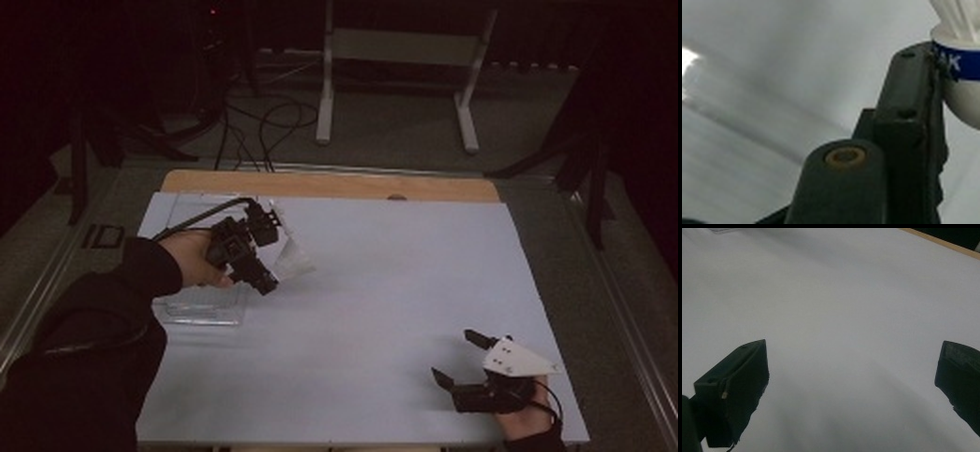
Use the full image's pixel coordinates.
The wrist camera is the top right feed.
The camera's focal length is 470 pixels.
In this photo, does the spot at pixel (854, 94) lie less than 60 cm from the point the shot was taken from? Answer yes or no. yes
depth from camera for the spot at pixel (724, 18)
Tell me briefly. It's roughly 25.4 cm from the lens.
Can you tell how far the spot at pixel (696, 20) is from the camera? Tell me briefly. About 25.6 cm from the camera.
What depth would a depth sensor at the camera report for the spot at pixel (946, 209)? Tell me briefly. Looks like 25.5 cm.
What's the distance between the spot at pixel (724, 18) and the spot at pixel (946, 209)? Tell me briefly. That's roughly 15.2 cm.
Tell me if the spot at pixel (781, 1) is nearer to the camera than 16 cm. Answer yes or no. no
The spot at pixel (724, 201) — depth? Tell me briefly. Close to 27.2 cm.
